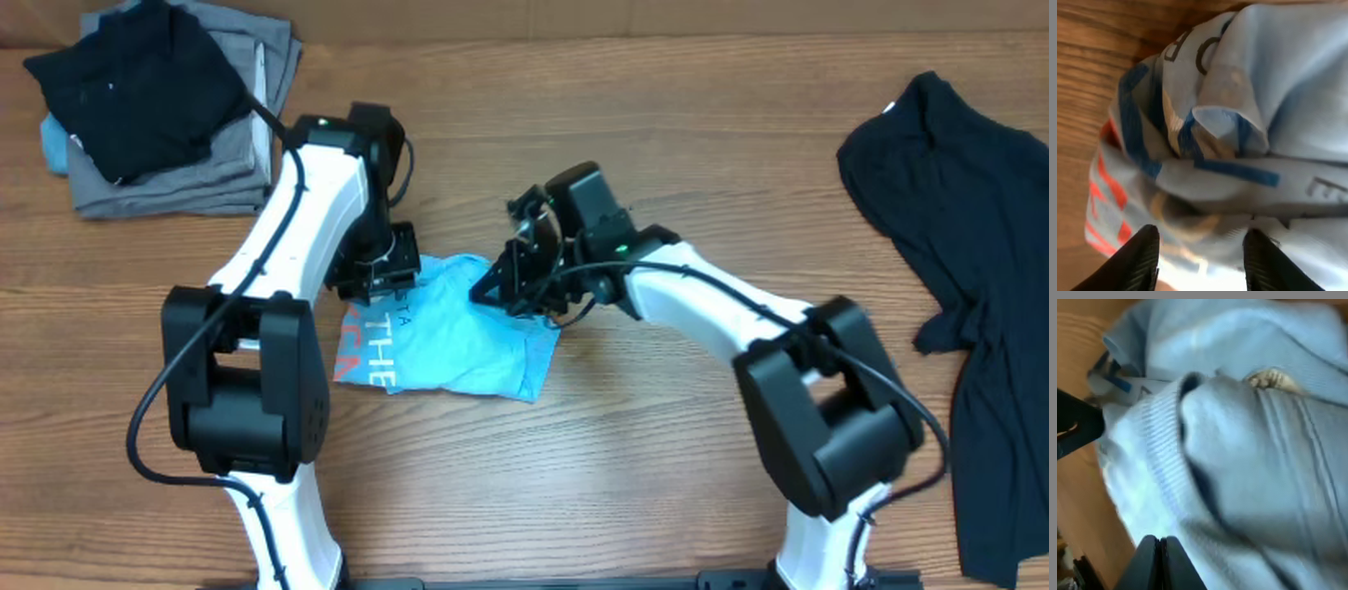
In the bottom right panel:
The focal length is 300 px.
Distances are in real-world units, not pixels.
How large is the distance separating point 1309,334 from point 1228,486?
0.064m

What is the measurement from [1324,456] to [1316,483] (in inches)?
0.40

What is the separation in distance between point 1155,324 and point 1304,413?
0.293 feet

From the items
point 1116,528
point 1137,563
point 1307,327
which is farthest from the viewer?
point 1116,528

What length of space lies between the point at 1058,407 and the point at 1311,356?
11.1 centimetres

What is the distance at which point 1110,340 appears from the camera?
17.0cm

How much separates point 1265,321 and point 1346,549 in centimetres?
9.0

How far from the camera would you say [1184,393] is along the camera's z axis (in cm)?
12.6

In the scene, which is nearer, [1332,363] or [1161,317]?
[1332,363]

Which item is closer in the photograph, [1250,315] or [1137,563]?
[1137,563]

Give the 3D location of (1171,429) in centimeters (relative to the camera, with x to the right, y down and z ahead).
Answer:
(-1.3, -0.6, 12.5)

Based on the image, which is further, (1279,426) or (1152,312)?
(1152,312)

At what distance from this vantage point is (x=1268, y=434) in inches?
4.65

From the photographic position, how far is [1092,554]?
0.405 metres

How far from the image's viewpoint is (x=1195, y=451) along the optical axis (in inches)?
4.91

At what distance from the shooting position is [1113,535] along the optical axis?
332mm

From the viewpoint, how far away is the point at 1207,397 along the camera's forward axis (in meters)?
0.120

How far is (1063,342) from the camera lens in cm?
33.4

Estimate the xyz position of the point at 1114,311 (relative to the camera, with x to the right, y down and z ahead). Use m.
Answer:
(-0.071, -0.107, 0.234)

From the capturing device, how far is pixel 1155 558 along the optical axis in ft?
0.251

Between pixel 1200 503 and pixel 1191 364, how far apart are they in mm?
64

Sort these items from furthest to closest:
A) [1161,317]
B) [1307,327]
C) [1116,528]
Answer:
[1116,528] → [1161,317] → [1307,327]

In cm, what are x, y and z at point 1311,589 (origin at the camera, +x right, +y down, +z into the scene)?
(4.0, 5.4, 12.0)
